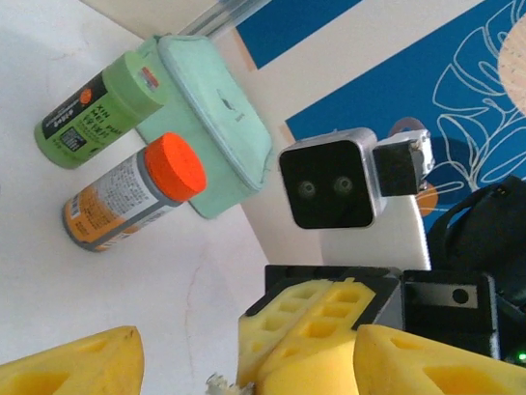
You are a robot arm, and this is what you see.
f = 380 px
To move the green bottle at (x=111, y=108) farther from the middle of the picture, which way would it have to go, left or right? left
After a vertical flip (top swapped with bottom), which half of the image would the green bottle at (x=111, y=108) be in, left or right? left
